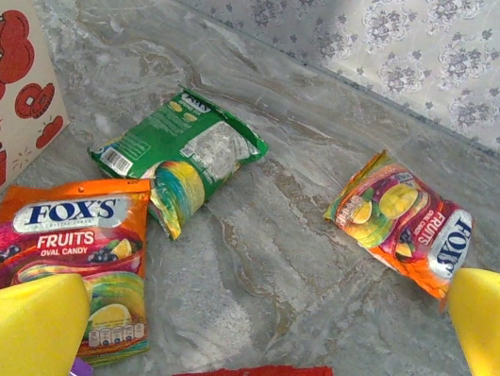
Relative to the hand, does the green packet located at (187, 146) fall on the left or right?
left
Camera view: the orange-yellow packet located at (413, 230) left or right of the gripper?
right
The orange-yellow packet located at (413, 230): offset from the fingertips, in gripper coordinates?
6.3 inches to the right; 6.9 inches down; 9.9 inches forward
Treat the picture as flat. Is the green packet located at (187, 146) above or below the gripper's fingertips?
above
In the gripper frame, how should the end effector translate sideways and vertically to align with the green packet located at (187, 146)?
3.2 inches to the left; 3.5 inches down
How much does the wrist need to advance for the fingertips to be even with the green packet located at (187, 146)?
11.0 inches
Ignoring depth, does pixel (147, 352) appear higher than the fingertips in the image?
no
